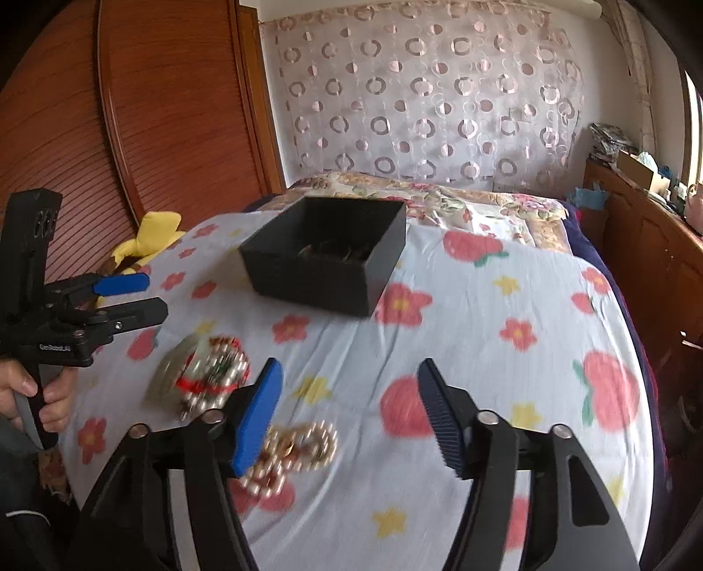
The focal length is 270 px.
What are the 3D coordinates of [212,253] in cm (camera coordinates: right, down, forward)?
(-20.4, -6.4, 36.3)

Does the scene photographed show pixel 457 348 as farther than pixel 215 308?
No

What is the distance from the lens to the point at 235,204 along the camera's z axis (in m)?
1.126

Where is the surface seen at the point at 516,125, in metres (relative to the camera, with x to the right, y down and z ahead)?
(1.143, -1.173, 1.317)

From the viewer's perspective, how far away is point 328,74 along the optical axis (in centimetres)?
151.5

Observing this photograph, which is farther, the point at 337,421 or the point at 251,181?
the point at 251,181

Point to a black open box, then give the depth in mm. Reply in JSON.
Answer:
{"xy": [325, 268], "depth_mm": 206}

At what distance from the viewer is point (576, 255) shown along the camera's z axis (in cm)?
70.7

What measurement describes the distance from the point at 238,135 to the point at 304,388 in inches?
50.00

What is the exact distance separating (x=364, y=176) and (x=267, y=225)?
3.962ft

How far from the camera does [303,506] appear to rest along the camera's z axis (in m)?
0.119

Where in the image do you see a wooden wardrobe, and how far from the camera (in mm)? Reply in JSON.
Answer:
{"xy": [154, 110], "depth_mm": 586}

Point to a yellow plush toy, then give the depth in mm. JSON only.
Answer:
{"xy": [150, 233], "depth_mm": 569}

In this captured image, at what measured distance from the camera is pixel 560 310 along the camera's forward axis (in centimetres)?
20.3

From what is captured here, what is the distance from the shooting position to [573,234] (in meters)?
0.783

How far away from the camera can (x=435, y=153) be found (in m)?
1.710

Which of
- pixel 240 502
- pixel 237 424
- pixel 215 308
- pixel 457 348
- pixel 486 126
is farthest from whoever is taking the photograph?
pixel 486 126

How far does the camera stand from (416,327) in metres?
0.216

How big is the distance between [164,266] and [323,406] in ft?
1.183

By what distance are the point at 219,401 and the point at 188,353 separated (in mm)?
73
